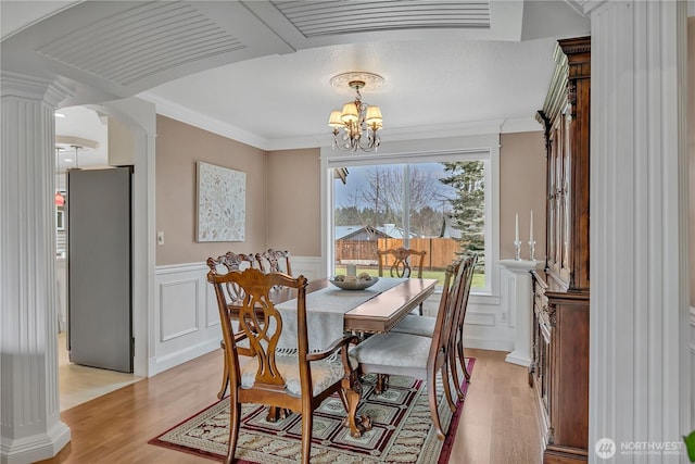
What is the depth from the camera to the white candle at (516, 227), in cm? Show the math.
Edge pixels: (517, 212), (517, 242)
Physical span across the line of sight ≈ 29.0 cm
Span in pixels = 242 − 212 = 30 px
Focal length ≈ 420 px
Distance = focal length × physical span ÷ span in pixels = 420 × 29.0 ÷ 30 = 406.0 cm
